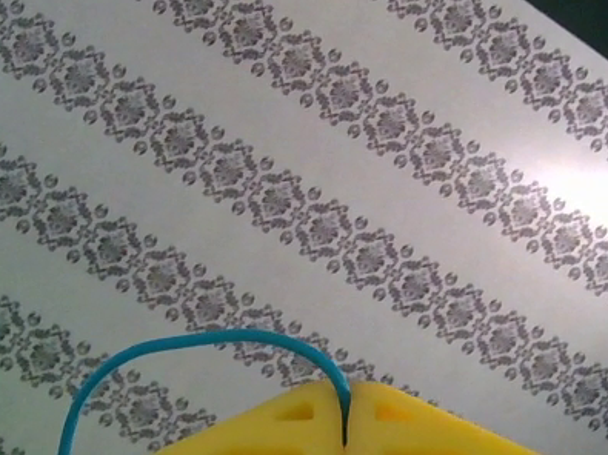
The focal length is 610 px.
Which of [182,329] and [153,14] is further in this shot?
[182,329]

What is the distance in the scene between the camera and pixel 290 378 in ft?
2.200

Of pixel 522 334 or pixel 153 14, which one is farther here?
pixel 522 334

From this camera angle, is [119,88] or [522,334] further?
[522,334]

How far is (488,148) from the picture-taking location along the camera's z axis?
64.6 cm

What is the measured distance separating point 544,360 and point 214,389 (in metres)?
0.369

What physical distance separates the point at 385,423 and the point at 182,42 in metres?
0.603

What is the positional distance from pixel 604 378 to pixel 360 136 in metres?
0.396

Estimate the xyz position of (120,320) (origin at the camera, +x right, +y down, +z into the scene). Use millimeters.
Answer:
(-193, 97, 658)

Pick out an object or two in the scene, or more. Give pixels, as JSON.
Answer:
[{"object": "thin blue cable", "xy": [167, 343]}]

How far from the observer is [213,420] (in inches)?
26.50

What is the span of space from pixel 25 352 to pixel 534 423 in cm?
56.4

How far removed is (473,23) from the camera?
0.626m

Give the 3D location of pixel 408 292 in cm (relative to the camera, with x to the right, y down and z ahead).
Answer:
(11.5, 7.1, 66.4)

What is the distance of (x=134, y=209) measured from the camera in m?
0.644

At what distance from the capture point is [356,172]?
645mm

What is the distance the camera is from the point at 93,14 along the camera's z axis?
2.030 ft

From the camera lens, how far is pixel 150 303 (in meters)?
0.656
